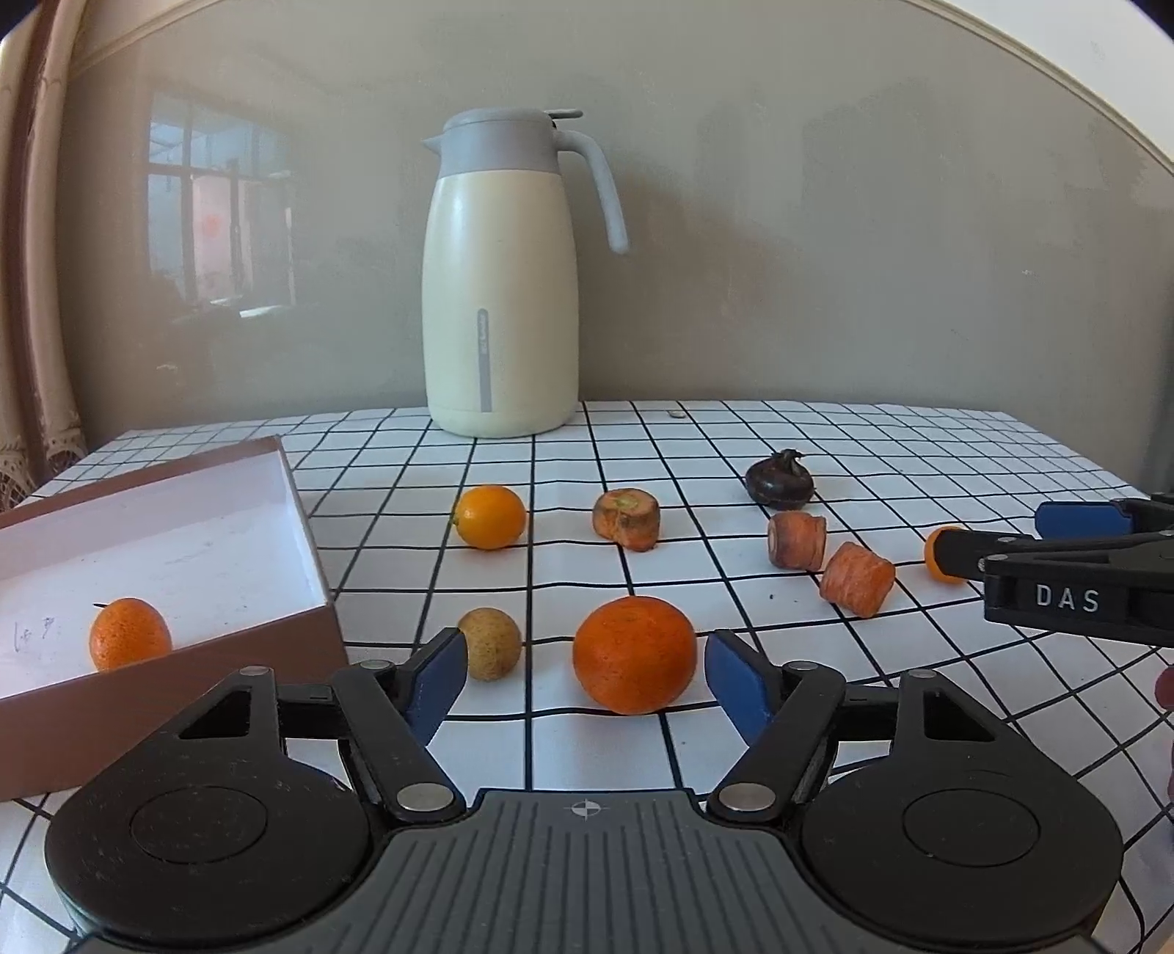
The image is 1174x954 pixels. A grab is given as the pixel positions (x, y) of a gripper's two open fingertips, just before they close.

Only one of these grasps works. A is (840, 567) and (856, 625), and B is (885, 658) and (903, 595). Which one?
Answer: A

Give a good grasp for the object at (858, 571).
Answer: [[801, 581], [901, 621]]

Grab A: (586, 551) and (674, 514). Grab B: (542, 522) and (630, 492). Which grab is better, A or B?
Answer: A

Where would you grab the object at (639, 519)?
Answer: [[570, 511], [690, 550]]

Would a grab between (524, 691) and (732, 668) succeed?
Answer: Yes

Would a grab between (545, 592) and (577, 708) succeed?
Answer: No

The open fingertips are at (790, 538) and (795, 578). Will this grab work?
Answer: Yes

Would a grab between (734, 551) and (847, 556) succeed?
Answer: Yes

